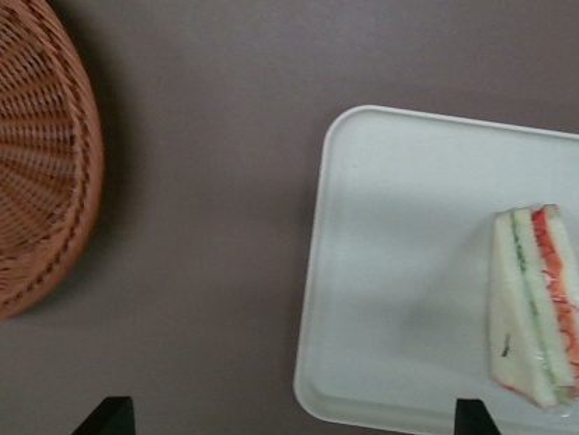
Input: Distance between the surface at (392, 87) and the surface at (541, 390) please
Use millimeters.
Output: Estimated: 236 mm.
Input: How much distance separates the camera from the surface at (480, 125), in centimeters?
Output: Somewhere near 39.5 cm.
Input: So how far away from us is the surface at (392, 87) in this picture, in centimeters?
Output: I'd say 40.1 cm.
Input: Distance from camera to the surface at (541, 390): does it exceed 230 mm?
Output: Yep.
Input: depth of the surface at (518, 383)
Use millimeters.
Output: It's roughly 366 mm from the lens.
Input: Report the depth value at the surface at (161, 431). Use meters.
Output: Roughly 0.497 m.
